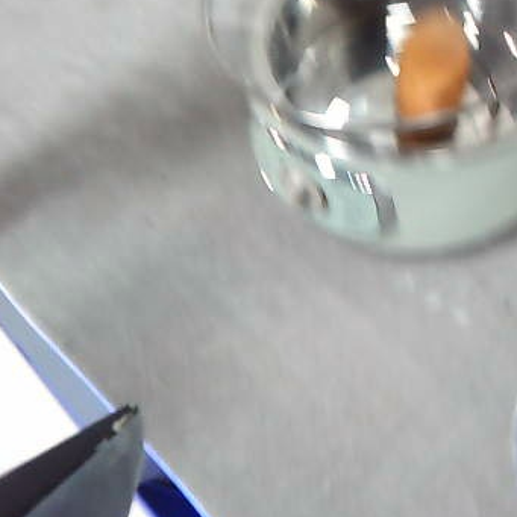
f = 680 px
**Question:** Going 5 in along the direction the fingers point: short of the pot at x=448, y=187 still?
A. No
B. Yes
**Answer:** B

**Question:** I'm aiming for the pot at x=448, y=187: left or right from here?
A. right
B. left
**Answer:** A

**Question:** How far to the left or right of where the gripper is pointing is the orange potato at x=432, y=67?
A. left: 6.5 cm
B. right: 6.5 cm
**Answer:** B

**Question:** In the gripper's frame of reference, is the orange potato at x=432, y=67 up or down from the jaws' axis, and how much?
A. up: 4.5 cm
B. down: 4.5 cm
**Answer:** A

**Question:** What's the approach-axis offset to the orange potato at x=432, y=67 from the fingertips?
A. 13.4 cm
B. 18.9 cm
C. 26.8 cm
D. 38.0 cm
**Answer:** D

